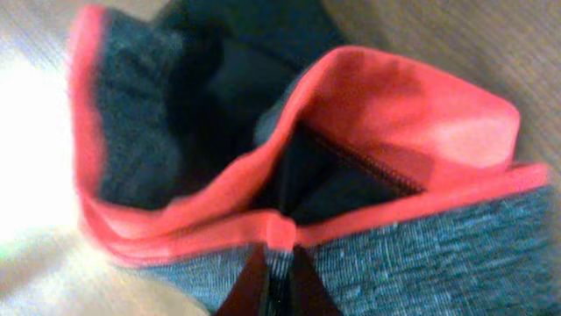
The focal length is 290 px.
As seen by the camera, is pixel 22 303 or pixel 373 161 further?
pixel 22 303

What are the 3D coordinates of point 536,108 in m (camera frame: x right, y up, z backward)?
(0.126, 0.024, -0.137)

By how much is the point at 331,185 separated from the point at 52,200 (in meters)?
0.263

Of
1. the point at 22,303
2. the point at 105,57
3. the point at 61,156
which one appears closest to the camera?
the point at 105,57

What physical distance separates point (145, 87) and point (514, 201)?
0.184 m

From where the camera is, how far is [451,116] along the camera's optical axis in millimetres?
125

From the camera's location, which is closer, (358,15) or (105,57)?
(105,57)

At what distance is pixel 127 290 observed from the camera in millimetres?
238

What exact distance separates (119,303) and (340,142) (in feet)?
0.772

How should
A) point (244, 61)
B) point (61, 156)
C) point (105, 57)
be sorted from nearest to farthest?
point (105, 57), point (244, 61), point (61, 156)

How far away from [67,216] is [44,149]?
65 millimetres

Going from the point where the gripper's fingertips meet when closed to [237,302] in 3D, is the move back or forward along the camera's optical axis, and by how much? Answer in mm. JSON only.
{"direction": "back", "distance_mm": 36}

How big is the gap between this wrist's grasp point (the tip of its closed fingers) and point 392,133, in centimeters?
8.3

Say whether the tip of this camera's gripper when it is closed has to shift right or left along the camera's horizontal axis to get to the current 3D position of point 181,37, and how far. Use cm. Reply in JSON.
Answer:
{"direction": "left", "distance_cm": 5.2}

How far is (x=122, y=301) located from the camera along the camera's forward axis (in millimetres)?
241

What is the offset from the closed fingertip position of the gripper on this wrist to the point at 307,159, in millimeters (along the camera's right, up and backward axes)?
(15, 34, -54)

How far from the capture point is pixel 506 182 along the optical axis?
0.127 meters

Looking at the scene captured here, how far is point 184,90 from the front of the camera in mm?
154

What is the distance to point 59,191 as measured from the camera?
256 mm

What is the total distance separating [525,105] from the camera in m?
0.139

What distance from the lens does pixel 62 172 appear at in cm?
25.2

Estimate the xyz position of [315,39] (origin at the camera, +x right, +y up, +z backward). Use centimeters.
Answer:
(2.0, 6.4, -15.3)

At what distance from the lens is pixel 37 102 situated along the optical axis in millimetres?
255

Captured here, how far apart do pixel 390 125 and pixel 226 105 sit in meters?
0.086

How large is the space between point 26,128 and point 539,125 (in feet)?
1.259

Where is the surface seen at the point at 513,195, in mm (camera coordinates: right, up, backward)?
(106, -17, -127)
